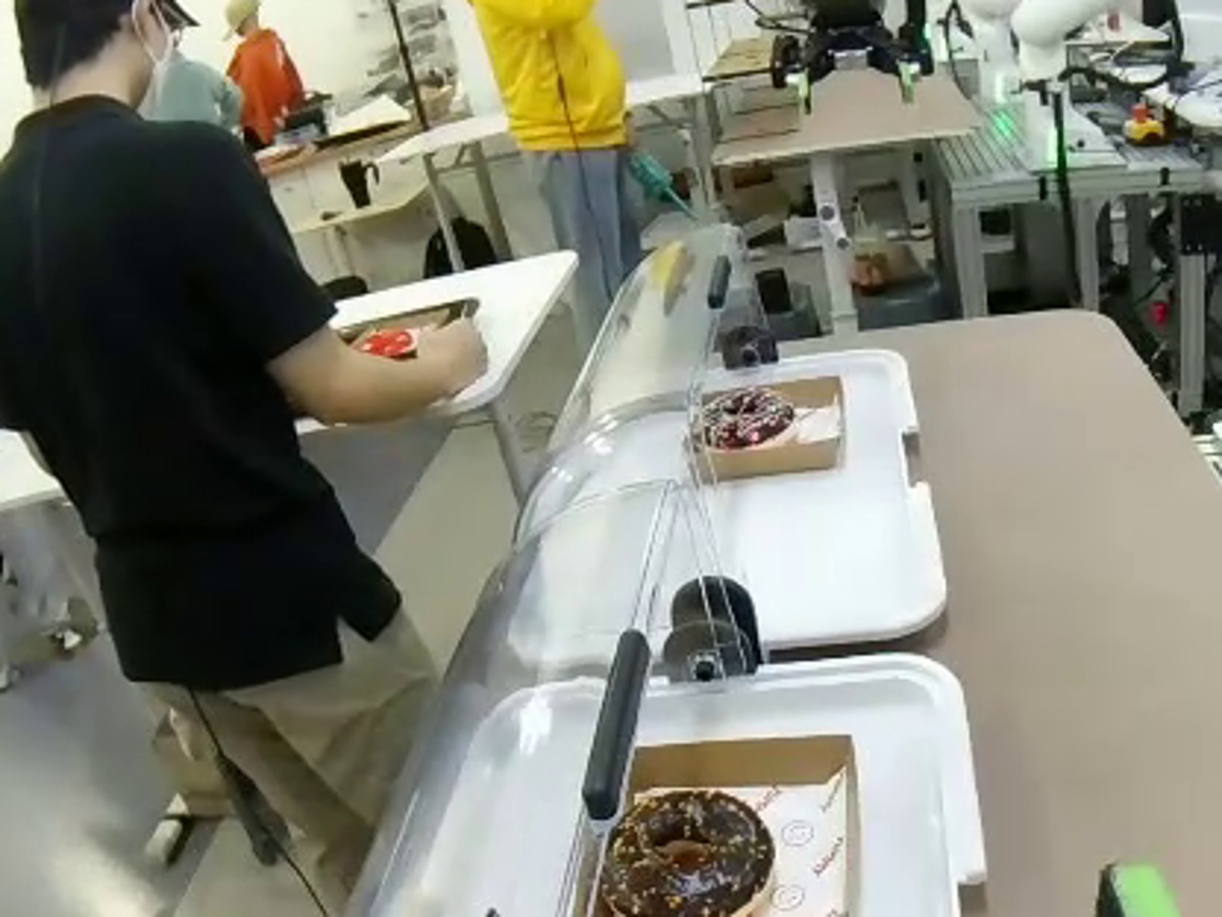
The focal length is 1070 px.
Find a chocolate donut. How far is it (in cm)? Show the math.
Position in the image: (688, 856)
Opposite edges: (606, 859), (774, 859)
Size in the image = 774 - 606 = 168 px
Real size ≈ 9.0 cm
Depth = focal length * real size / size in the image = 1070 * 9.0 / 168 = 57.3 cm
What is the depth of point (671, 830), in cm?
57.5
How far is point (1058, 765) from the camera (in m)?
0.614
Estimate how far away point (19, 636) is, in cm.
249.7
